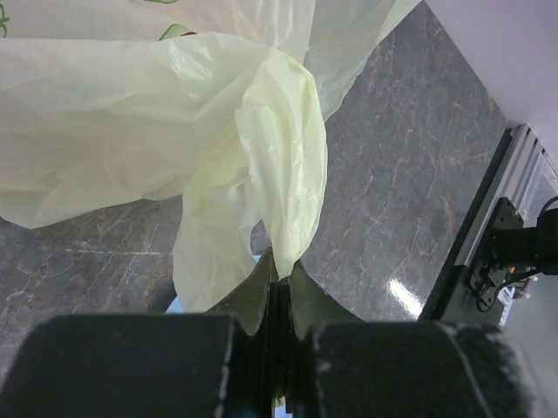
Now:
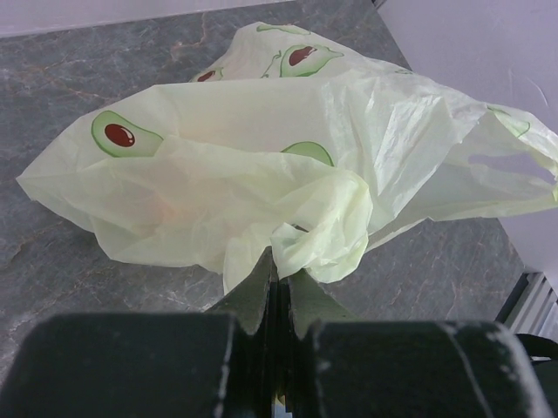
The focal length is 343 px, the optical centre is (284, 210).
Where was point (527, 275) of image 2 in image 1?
[510, 130]
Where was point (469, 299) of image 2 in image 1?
[451, 169]
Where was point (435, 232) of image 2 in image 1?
[404, 100]
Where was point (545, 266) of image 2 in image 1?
[529, 116]
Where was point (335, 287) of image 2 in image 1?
hidden
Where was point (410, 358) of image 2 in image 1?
on the gripper
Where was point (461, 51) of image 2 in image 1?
out of view
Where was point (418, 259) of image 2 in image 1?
[389, 137]
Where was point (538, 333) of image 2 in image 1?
[525, 188]
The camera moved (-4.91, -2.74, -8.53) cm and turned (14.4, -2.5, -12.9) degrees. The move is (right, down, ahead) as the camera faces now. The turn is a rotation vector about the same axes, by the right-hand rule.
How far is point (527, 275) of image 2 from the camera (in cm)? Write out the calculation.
Match in image 1: (510, 130)
Lens distortion: small
With the camera's turn undone = (510, 130) rotated by (-14.4, 2.5, 12.9) degrees = (533, 271)
Parallax in x = 533 - 527 = 6 px, too small to triangulate
Depth by eye ~ 75.5 cm
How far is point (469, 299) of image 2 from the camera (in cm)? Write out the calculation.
Match in image 1: (451, 169)
Lens distortion: small
With the camera's turn undone = (451, 169) rotated by (-14.4, 2.5, 12.9) degrees = (468, 297)
Parallax in y = 297 - 299 = -2 px, too small to triangulate
Depth by eye ~ 62.4 cm
